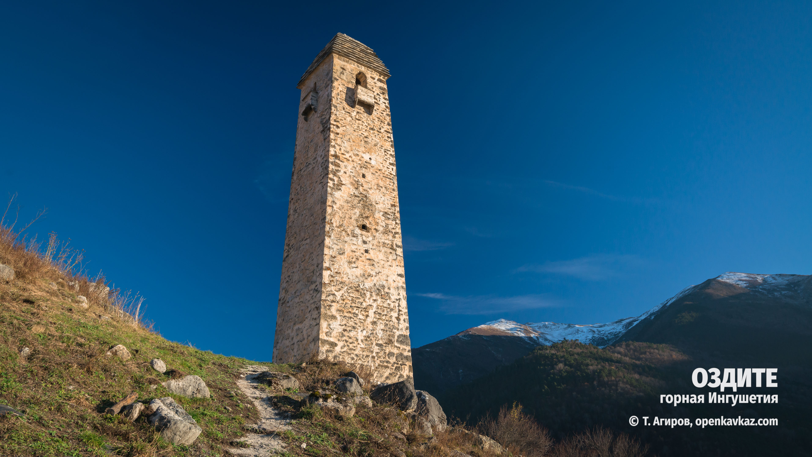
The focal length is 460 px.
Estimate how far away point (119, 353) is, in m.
7.039
